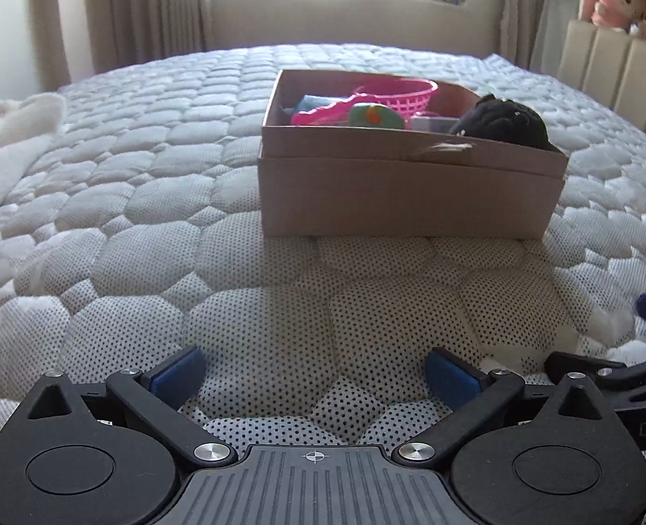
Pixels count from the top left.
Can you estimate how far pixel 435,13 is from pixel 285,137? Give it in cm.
208.8 cm
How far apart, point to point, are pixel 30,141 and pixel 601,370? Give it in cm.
59.1 cm
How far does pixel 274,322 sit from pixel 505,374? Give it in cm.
10.7 cm
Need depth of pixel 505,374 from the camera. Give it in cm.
9.2 cm
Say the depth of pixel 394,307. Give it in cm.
17.2 cm
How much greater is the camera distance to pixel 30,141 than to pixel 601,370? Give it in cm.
20.8 cm
